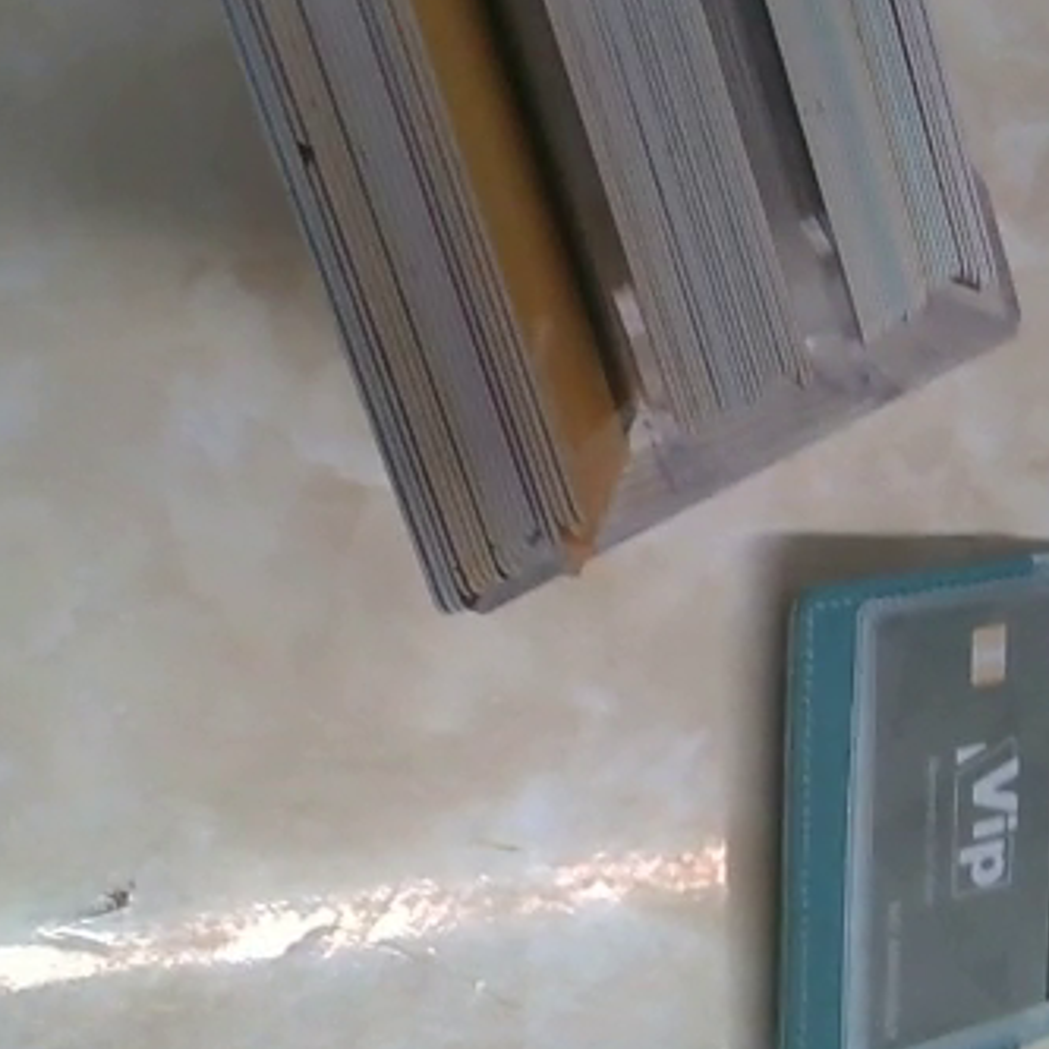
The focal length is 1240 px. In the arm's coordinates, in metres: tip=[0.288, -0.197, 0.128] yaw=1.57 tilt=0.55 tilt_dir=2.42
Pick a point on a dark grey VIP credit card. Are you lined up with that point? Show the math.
Dark grey VIP credit card: pixel (956, 889)
Going straight down, the gripper lands at: (293, 597)
Error right in the picture ~ 0.125 m
Error up in the picture ~ -0.063 m
Picture right, in the arm's axes = (cos(yaw), sin(yaw)) = (cos(1.57), sin(1.57)) = (0.001, 1.000)
Picture up, in the arm's axes = (-sin(yaw), cos(yaw)) = (-1.000, 0.001)
Move = error right * picture right + error up * picture up = 0.125 * (0.001, 1.000) + (-0.063) * (-1.000, 0.001) = (0.063, 0.125) m
Target = tip + move = (0.288, -0.197) + (0.063, 0.125) = (0.351, -0.072) m
Distance to move = sqrt(0.063**2 + 0.125**2) = 0.140 m
Lined up (within 0.02 m)? 0.140 >= 0.02, so no
